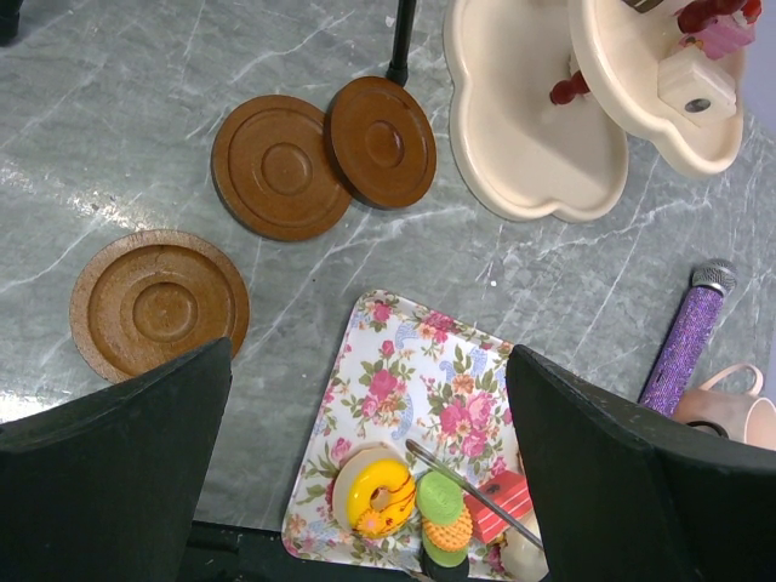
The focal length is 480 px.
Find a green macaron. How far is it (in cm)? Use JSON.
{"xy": [440, 497], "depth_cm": 40.6}
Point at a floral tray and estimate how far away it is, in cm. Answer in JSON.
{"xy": [416, 375], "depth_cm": 41.8}
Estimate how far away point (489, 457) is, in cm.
45.5
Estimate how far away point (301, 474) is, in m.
0.363
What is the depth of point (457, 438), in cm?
43.7
